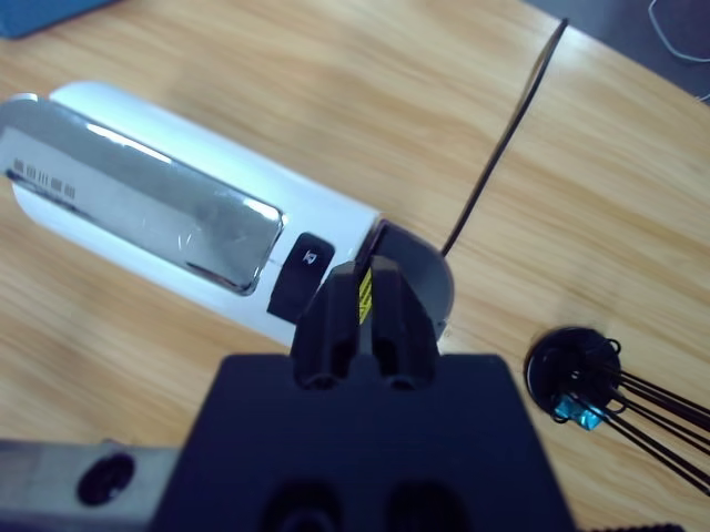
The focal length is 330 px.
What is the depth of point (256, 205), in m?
0.172
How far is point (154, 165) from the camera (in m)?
0.172
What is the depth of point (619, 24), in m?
1.090
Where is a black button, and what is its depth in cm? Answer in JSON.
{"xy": [312, 254], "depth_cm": 17.0}
